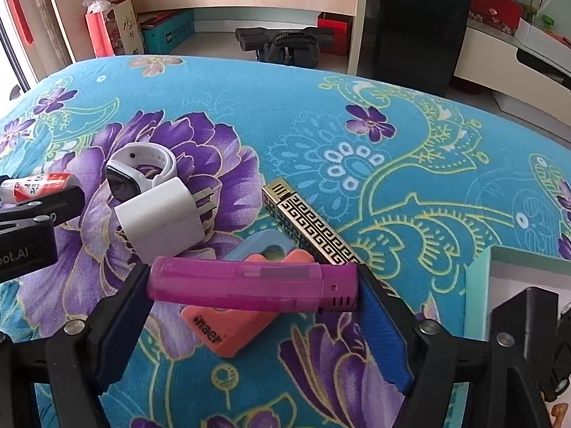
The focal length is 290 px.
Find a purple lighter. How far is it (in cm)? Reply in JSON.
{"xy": [280, 287], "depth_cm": 10.0}
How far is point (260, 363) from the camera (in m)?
0.130
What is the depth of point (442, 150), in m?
0.204
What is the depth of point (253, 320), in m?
0.127
